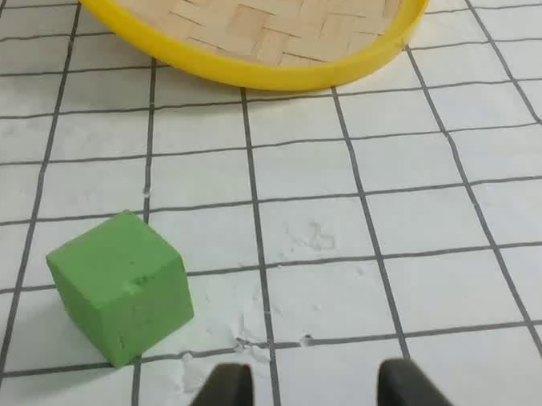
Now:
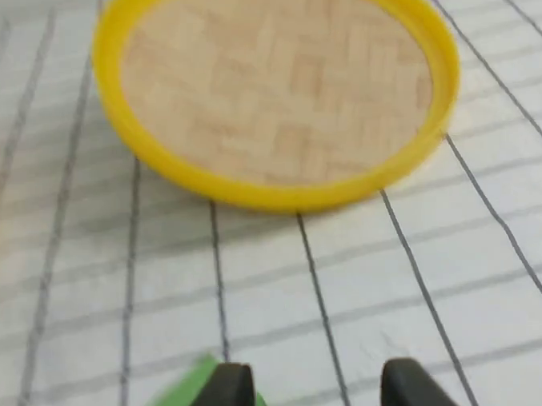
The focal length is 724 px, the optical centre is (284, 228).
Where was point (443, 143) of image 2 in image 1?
[402, 52]
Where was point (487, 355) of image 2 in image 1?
[410, 254]
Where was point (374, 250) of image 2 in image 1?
[315, 140]
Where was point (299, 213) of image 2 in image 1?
[244, 92]
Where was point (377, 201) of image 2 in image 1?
[325, 94]
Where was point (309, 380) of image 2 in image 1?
[229, 252]
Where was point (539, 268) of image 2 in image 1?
[475, 182]
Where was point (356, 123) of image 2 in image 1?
[317, 12]
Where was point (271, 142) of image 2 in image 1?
[225, 17]
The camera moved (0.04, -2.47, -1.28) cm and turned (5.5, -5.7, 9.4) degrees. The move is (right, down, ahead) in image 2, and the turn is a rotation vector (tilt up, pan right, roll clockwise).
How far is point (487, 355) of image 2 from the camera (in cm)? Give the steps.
Same point in image 1: (410, 254)
Lens distortion: small
Corrected for the turn = (410, 254) rotated by (-5.5, 5.7, -9.4) degrees = (495, 298)
Parallax in y = 298 − 355 = -57 px
Pixels from centre = 298 − 228 = 70 px
Depth = (focal length × move down − pixels from centre × move ahead) / parallax = (724 × (-2.47) − 70 × (-1.28)) / (-57) = (-1788.28 − (-89.6)) / (-57) = -1698.68 / (-57) = 29.8 cm
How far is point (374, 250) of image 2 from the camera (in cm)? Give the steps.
Same point in image 1: (315, 140)
Lens distortion: small
Corrected for the turn = (315, 140) rotated by (-5.5, 5.7, -9.4) degrees = (378, 199)
Parallax in y = 199 − 250 = -51 px
Pixels from centre = 199 − 228 = -29 px
Depth = (focal length × move down − pixels from centre × move ahead) / parallax = (724 × (-2.47) − (-29) × (-1.28)) / (-51) = (-1788.28 − 37.12) / (-51) = -1825.4 / (-51) = 35.8 cm
